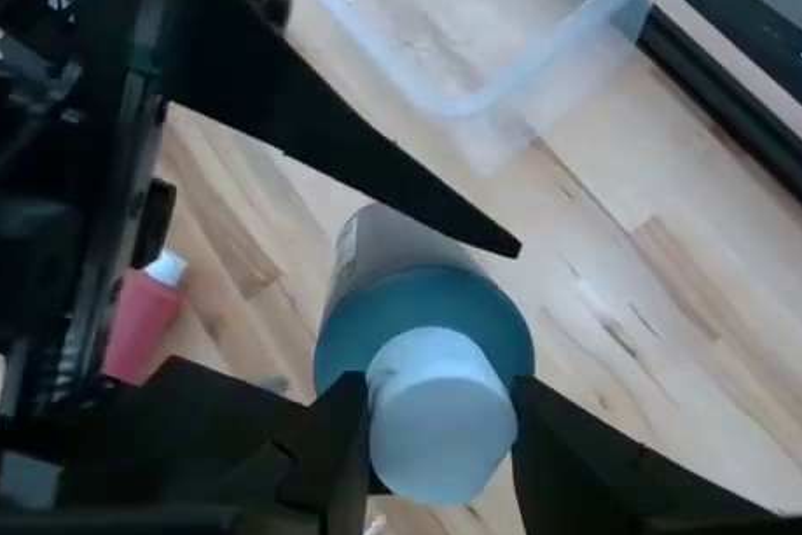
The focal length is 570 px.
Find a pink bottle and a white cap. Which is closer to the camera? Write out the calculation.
Pink bottle: pixel (147, 313), depth ≈ 45.1 cm
White cap: pixel (442, 409), depth ≈ 9.4 cm
Depths: 9.4 < 45.1
Closer: white cap
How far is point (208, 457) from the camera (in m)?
0.124
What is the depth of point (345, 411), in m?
0.087
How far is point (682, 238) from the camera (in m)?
0.392
